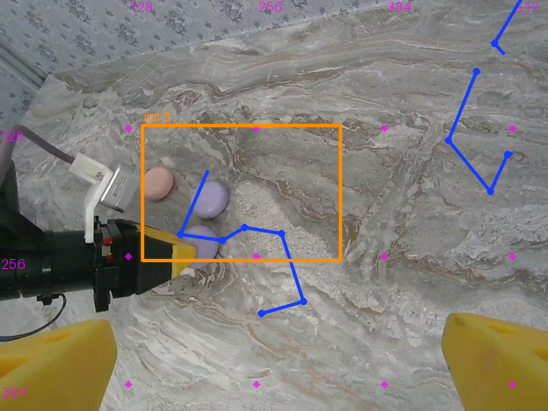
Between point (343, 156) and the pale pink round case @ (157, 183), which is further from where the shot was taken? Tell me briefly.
Looks like the pale pink round case @ (157, 183).
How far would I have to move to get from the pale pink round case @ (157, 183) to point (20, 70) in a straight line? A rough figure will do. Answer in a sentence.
My estimate is 0.59 m.
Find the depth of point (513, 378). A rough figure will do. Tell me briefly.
Roughly 0.07 m from the viewpoint.
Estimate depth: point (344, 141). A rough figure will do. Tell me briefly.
0.41 m, roughly.
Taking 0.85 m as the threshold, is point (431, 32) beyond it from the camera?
No
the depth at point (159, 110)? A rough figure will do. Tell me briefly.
0.56 m or so.
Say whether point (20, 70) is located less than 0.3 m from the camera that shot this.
No
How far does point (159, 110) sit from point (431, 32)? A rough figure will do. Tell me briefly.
roughly 0.42 m
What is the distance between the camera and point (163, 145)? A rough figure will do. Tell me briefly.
Around 0.52 m.
